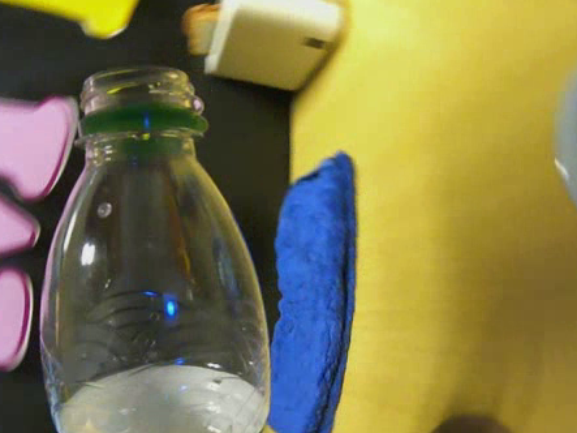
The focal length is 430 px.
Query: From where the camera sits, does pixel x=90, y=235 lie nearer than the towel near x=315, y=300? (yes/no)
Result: yes
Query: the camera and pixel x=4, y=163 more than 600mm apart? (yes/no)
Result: no
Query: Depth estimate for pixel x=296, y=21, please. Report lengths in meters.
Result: 0.466m
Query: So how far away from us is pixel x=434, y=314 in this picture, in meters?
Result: 0.280m
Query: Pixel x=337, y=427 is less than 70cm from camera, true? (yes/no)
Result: yes
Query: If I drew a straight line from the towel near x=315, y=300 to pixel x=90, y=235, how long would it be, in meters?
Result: 0.356m
